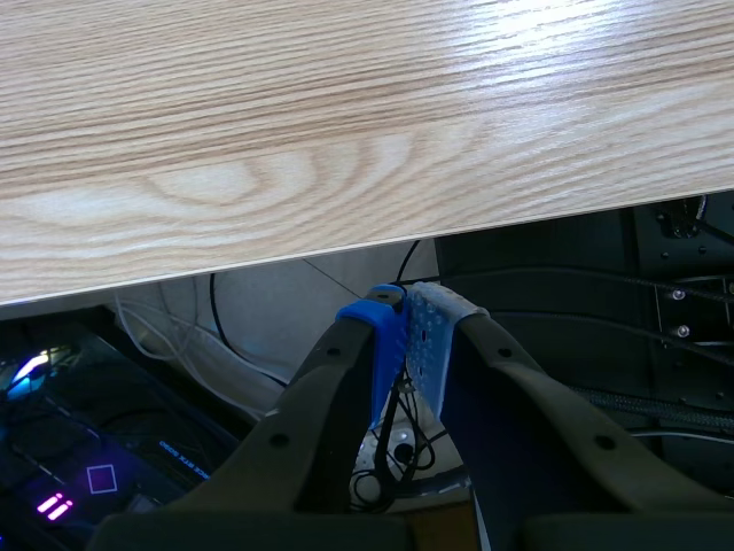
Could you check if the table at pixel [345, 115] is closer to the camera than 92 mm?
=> No
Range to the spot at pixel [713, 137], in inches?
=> I'd say 5.6 in.
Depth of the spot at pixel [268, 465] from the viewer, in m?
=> Close to 0.062 m.
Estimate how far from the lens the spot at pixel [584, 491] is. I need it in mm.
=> I'd estimate 61 mm.
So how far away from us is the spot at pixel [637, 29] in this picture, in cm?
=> Roughly 14.2 cm.
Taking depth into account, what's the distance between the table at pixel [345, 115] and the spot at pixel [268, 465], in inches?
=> Somewhere around 4.6 in.
